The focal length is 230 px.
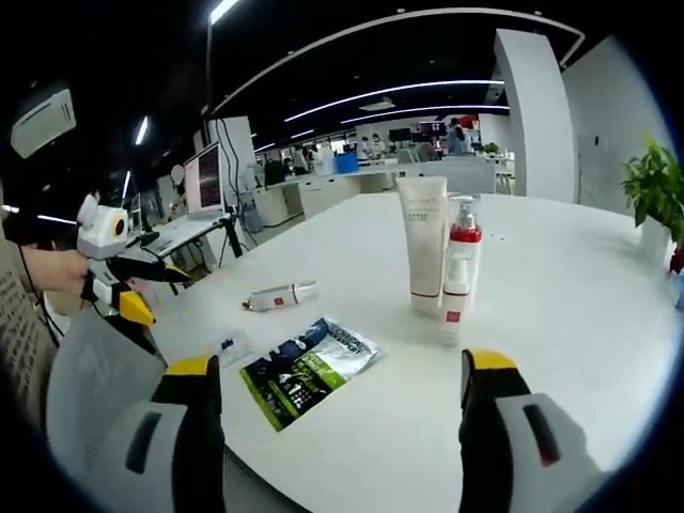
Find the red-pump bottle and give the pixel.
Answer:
(463,251)

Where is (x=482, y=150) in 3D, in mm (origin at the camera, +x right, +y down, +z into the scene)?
(3249, -2406, 3963)

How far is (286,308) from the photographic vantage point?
0.375m

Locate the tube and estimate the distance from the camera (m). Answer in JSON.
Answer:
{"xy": [424, 241], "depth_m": 0.256}

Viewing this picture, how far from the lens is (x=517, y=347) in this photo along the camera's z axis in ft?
0.633

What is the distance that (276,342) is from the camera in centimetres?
30.0

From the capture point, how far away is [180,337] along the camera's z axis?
327 millimetres

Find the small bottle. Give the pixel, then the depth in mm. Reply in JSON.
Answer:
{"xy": [453, 305], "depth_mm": 207}

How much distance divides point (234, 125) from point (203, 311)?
5.028 metres

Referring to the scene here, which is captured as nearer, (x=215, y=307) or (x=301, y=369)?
(x=301, y=369)

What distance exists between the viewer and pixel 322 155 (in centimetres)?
287.2

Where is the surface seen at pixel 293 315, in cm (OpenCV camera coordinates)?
(-7.6, 9.9, 35.3)

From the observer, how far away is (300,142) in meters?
5.322

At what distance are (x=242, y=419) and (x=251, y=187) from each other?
162.35 inches

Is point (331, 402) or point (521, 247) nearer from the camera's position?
point (331, 402)

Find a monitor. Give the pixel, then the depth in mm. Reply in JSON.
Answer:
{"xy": [203, 176], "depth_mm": 641}

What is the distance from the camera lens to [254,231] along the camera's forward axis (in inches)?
147.06

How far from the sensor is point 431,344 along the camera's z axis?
0.245 meters

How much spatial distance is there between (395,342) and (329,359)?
8.5 centimetres

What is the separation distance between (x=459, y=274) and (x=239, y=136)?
5.199m

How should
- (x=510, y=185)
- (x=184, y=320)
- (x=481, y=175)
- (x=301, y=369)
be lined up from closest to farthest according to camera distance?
(x=301, y=369), (x=184, y=320), (x=481, y=175), (x=510, y=185)
